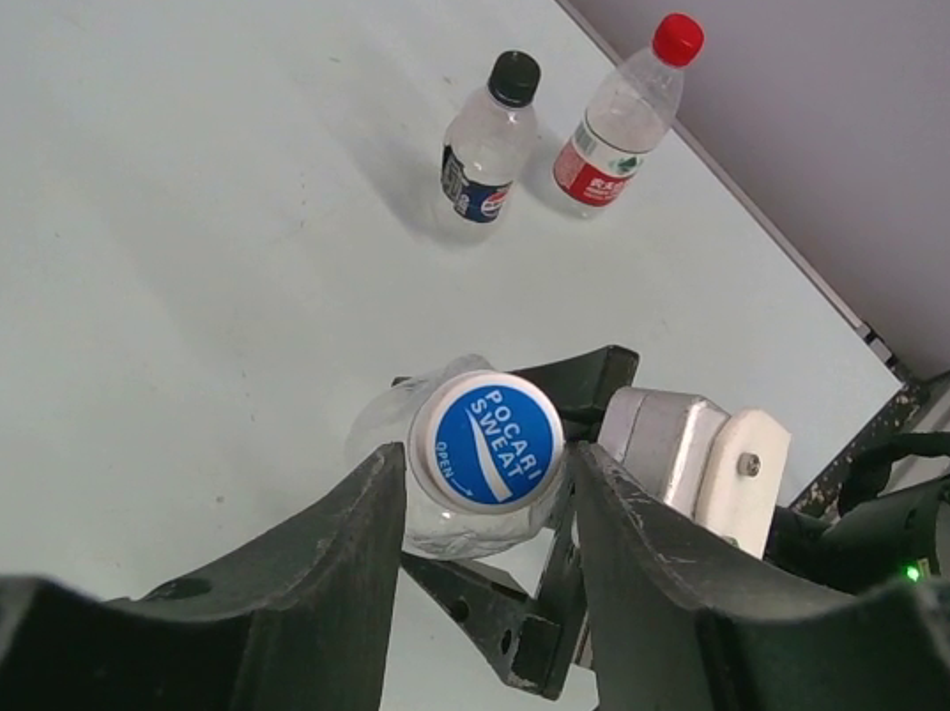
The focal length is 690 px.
- which is narrower irl: the black cap at (513, 80) or the bottle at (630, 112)?
- The black cap
- Someone wants to drag the black cap at (513, 80) to the red cap at (678, 39). Do they drag it right or left in the picture?
- Right
- Based on the photo, is the red cap at (678, 39) narrow enough to grip with fingers that open to 2 centimetres? Return a boolean.
- False
